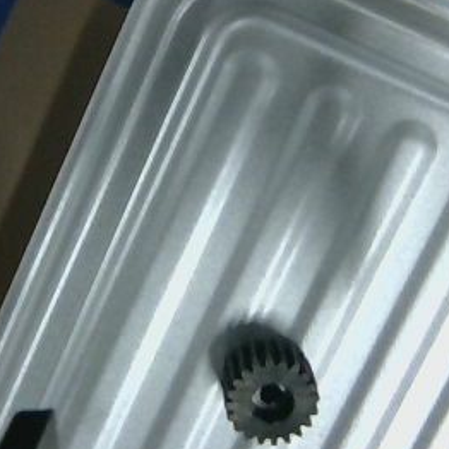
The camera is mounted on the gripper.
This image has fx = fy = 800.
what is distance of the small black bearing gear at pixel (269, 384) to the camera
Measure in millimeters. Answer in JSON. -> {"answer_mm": 180}
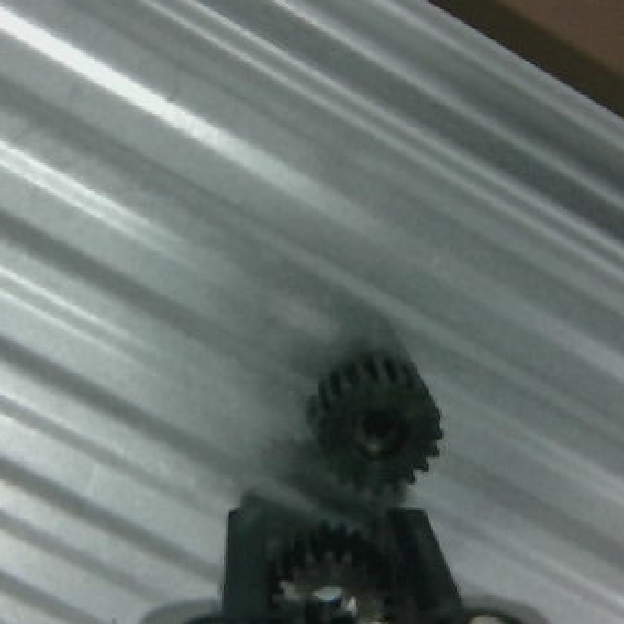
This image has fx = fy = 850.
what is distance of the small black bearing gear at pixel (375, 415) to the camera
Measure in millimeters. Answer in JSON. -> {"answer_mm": 144}
